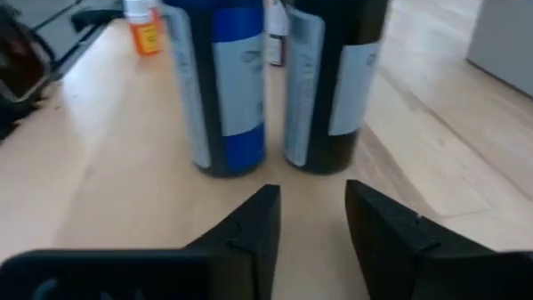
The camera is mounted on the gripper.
> Which sits closer to the frame's left border: the blue bottle at (222, 77) or the dark bottle at (334, 77)?
1) the dark bottle
2) the blue bottle
2
> Suppose a toss meant for the dark bottle at (334, 77) hit the blue bottle at (222, 77) instead. Did it go wide to the left or right of the target, as seen by the camera?
1) right
2) left
2
